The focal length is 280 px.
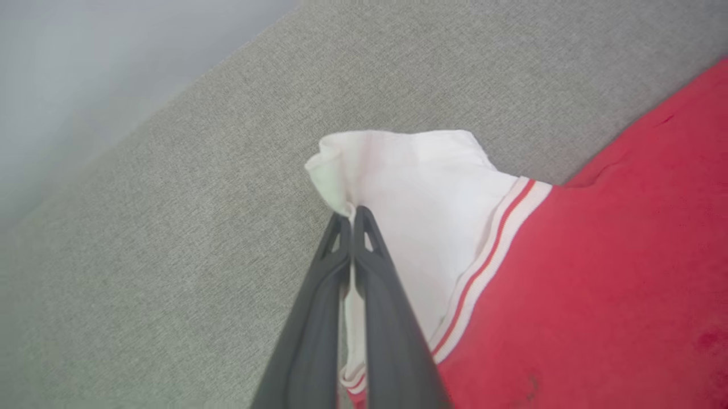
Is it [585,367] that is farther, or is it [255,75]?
[255,75]

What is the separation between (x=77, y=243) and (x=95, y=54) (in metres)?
0.23

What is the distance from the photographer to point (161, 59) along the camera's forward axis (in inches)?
12.70

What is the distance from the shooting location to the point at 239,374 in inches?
6.56

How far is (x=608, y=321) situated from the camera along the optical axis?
164 millimetres

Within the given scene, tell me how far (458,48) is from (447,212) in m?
0.12

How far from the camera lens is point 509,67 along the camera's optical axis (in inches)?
7.80

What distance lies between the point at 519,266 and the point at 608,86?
14.7cm

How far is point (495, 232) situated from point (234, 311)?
0.573 ft

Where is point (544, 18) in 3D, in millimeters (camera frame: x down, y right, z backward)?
(-137, 139, -206)

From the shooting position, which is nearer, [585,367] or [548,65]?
[585,367]

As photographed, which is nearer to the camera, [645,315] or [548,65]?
[645,315]

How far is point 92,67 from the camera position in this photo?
294 mm

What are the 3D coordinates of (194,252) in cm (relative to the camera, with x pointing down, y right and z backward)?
(3.8, -11.4, -18.4)

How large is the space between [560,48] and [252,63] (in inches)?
9.27

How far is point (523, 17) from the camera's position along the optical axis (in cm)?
20.7

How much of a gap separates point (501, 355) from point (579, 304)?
58mm

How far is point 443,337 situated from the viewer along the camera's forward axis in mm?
168

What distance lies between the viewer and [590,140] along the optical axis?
184 mm

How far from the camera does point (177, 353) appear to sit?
171mm

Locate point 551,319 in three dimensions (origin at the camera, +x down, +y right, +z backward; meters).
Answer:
(0.076, 0.115, -0.166)
